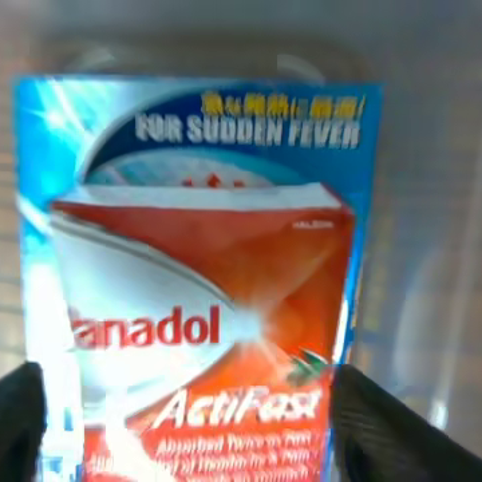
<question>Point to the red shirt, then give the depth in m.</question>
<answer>I can't answer that: there isn't a red shirt in the photo.</answer>
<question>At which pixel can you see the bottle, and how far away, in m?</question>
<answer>I don't see any bottle in this image.</answer>
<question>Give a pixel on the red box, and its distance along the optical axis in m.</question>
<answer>(205, 308), 0.107 metres</answer>
